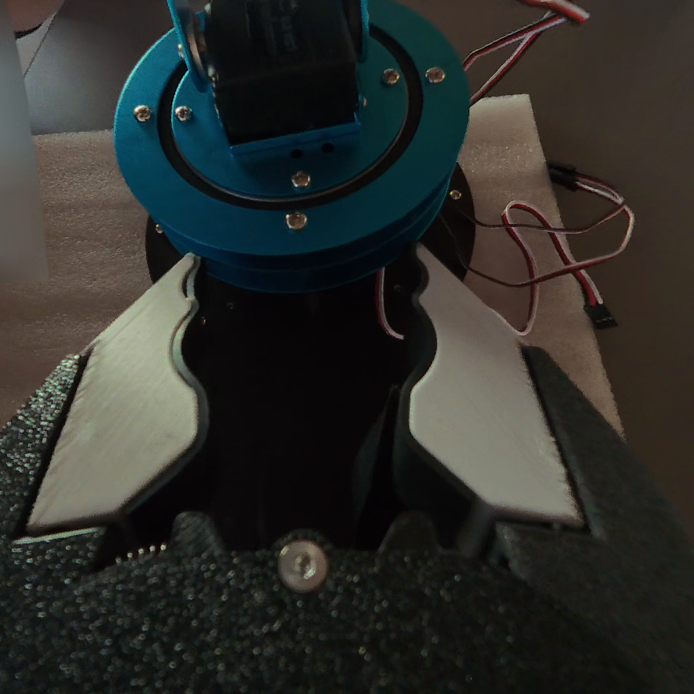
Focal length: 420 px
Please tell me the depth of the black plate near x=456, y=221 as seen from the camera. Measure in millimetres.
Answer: 201 millimetres.
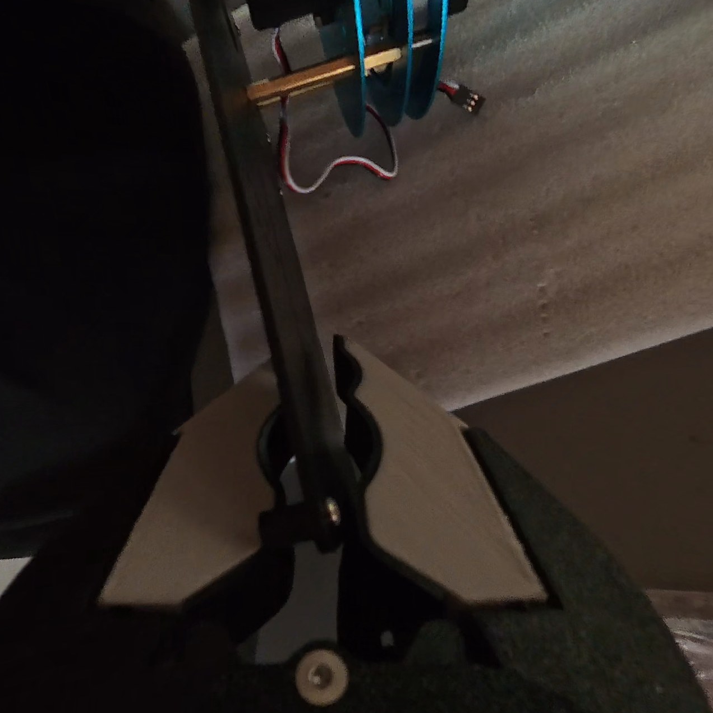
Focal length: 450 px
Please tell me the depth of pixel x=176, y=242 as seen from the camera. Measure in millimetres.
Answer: 243 millimetres.
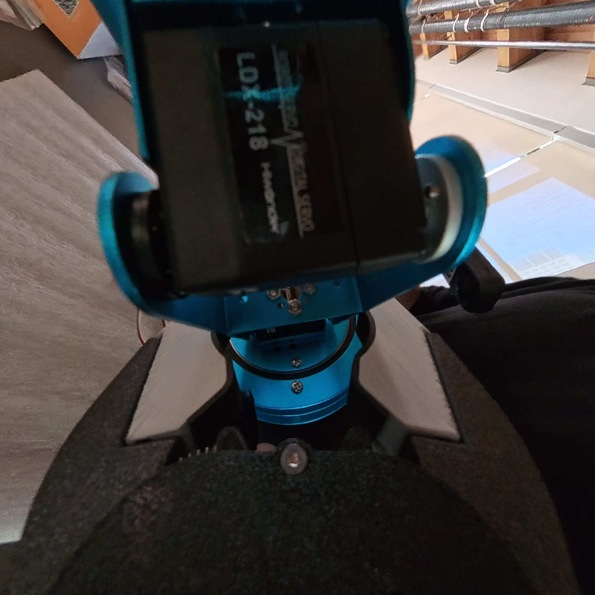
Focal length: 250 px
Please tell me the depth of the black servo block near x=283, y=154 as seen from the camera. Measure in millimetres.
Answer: 45 millimetres.
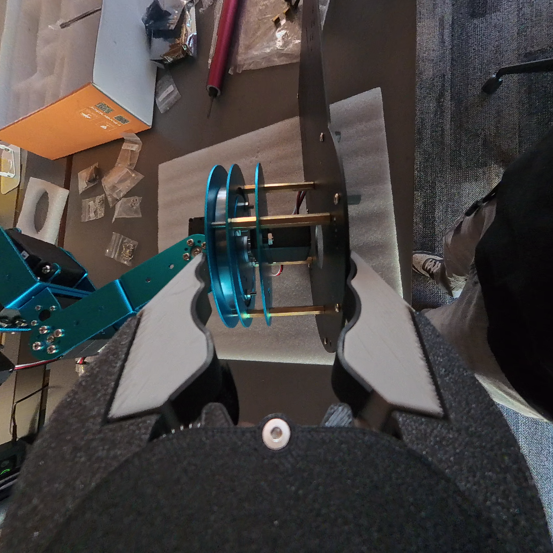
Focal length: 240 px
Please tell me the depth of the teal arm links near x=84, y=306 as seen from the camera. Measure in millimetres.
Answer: 170 millimetres.
